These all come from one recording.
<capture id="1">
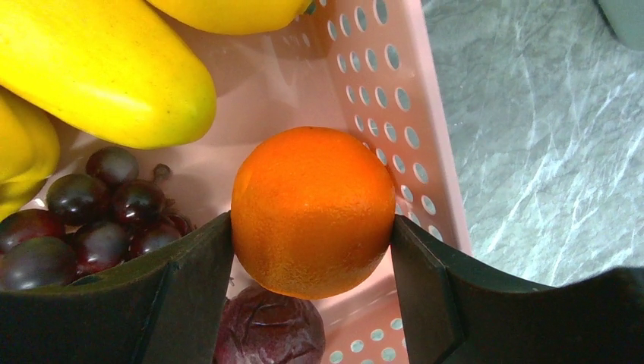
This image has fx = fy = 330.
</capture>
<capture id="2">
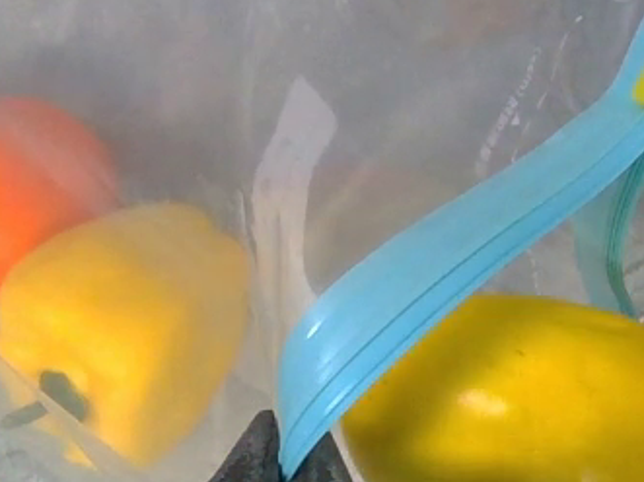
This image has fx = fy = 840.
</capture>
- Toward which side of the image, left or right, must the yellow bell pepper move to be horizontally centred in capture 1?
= right
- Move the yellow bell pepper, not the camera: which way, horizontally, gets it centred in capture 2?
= right
